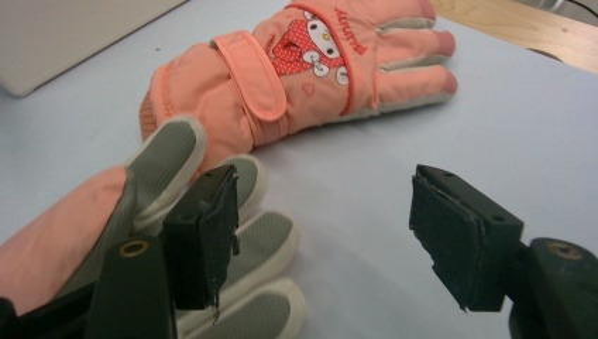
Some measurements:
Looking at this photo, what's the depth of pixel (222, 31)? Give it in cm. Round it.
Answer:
27
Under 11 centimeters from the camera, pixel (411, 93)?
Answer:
no
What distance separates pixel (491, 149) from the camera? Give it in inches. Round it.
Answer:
7
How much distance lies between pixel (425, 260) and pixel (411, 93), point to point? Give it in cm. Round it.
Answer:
10
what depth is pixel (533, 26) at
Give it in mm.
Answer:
278
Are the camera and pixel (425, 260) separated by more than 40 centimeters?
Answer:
no
